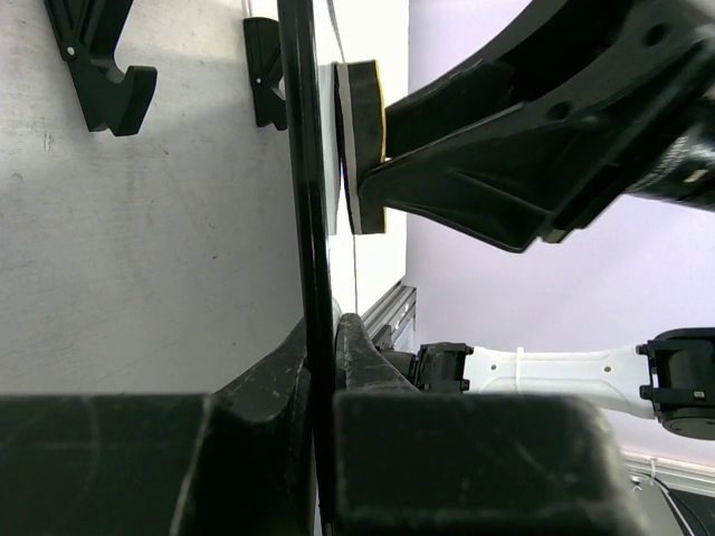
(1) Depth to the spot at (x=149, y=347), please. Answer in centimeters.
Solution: 23.7 cm.
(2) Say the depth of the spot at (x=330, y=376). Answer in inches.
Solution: 3.7 in.
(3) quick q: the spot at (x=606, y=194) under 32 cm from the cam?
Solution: Yes.
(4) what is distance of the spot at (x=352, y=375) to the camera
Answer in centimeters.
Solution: 9.0 cm.
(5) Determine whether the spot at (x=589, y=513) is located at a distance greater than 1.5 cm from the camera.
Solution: Yes.
